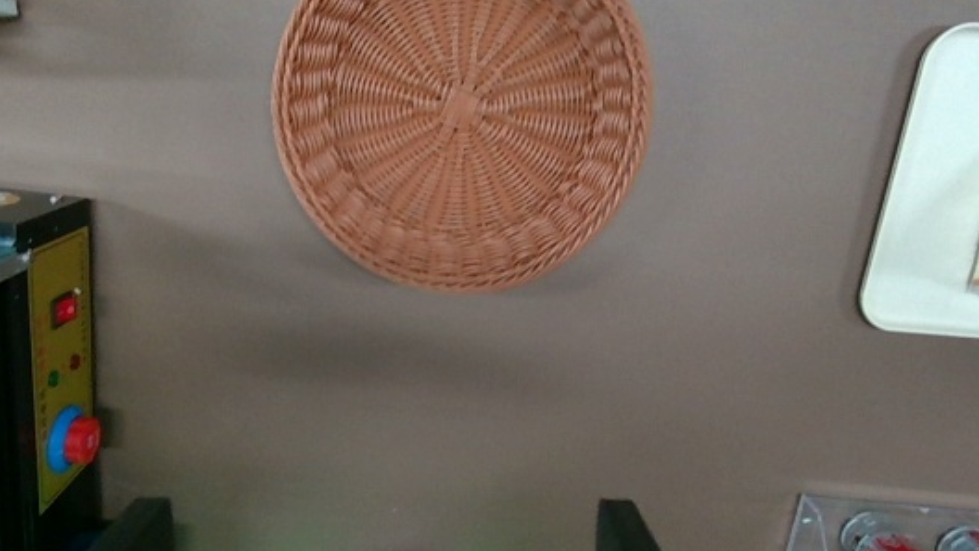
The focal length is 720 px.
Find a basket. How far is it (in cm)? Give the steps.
Location: (462, 102)
Edges: (273, 97), (649, 97)
Apparent size = 649 - 273 = 376 px
Actual size ≈ 28.9 cm
Distance from the camera = focal length * actual size / apparent size = 720 * 28.9 / 376 = 55.3 cm
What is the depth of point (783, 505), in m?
0.71
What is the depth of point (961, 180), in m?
0.62
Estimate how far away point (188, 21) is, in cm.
59.2
